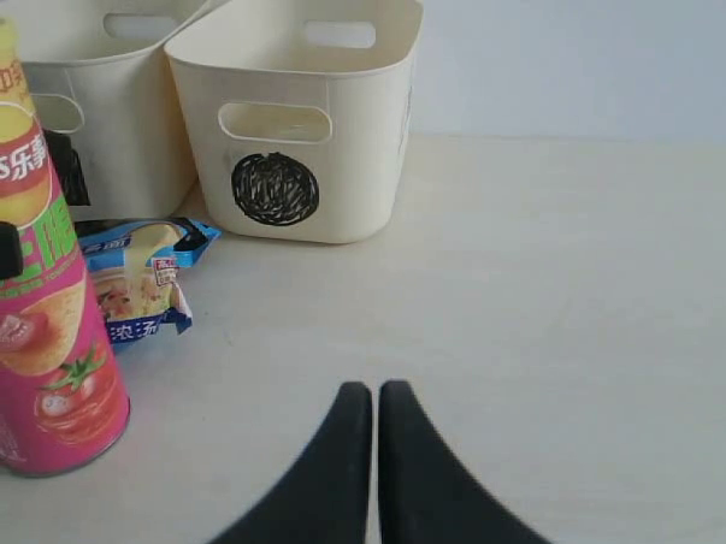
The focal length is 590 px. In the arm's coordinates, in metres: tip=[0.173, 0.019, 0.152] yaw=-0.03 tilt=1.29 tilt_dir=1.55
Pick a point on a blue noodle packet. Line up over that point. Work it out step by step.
Blue noodle packet: pixel (137, 270)
Going straight down, the gripper lands: below the image
Offset right in the image ≈ -0.143 m
Offset up in the image ≈ 0.204 m
Image right, in the arm's axes = (cos(yaw), sin(yaw)) = (cos(-0.03), sin(-0.03)) = (1.000, -0.030)
Image up, in the arm's axes = (-sin(yaw), cos(yaw)) = (0.030, 1.000)
Move = offset right * image right + offset up * image up = -0.143 * (1.000, -0.030) + 0.204 * (0.030, 1.000) = (-0.137, 0.208) m
Goal = tip + move = (0.173, 0.019) + (-0.137, 0.208) = (0.036, 0.227) m
Distance to move = sqrt((-0.137)^2 + 0.208^2) = 0.249 m
Lined up before the move (within 0.02 m)? 0.249 >= 0.02, so no
